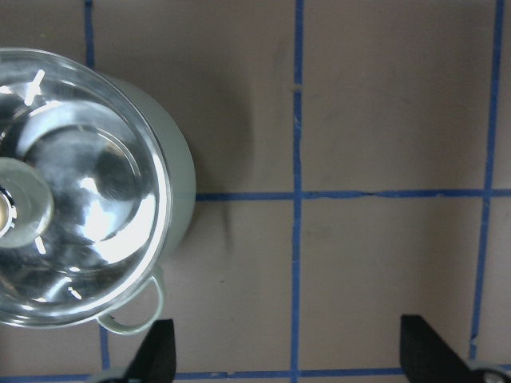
From the jaws, how far left or right is the lid? (in cm)
19.9 left

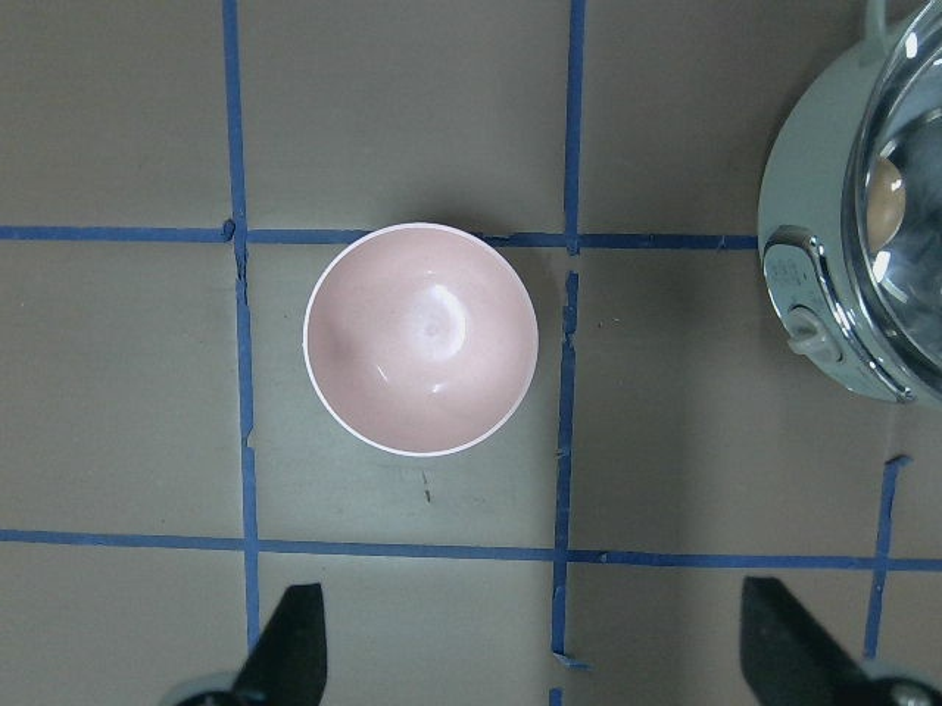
From the jaws, how far left or right is the lid? (in cm)
23.6 right

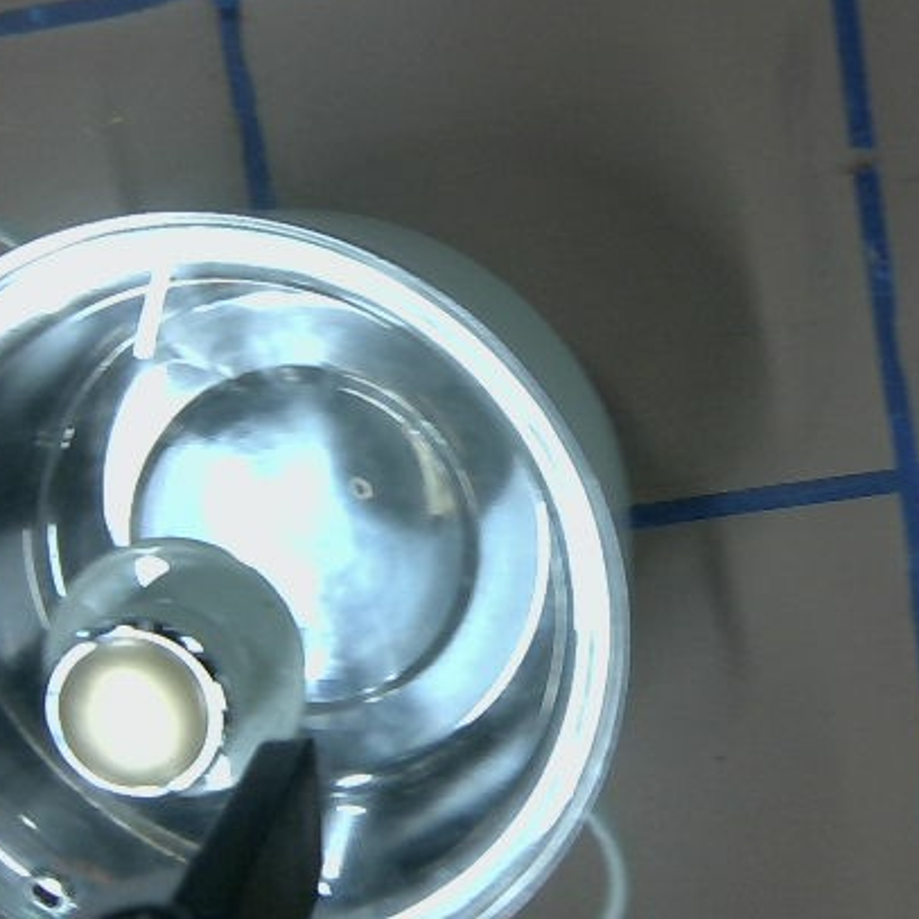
From the jaws, how far left or right is the lid? (in cm)
14.9 left

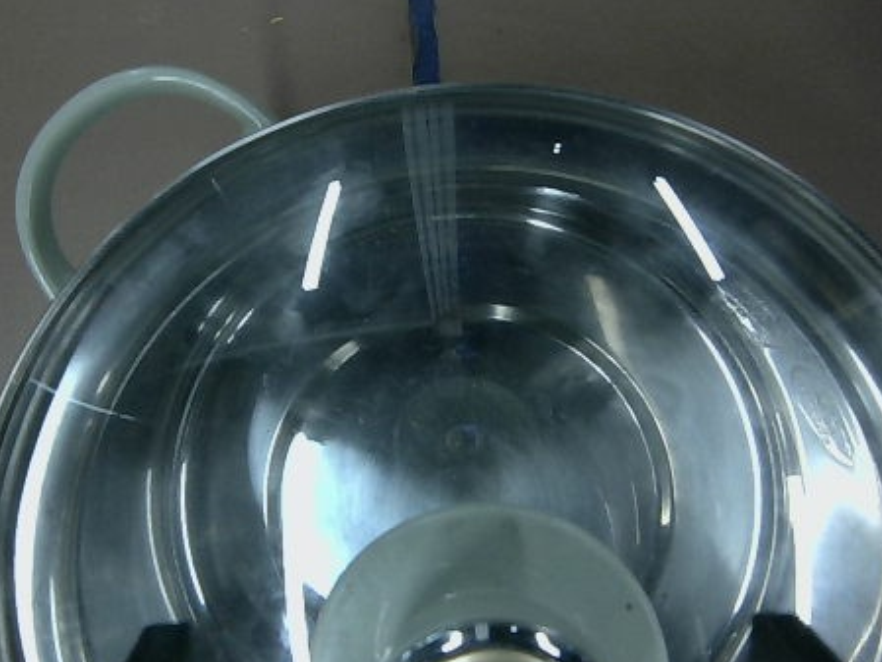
From the jaws, how far left or right is the lid? (in cm)
3.5 right

